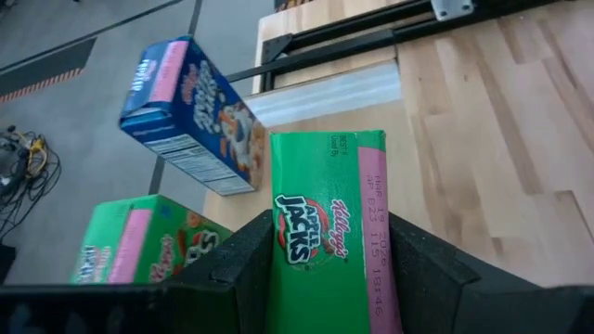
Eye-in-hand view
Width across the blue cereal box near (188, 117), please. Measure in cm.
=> 7.9 cm, roughly.
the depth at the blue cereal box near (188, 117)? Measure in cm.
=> Its depth is about 19.4 cm.
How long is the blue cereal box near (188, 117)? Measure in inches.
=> 4.7 in or so.
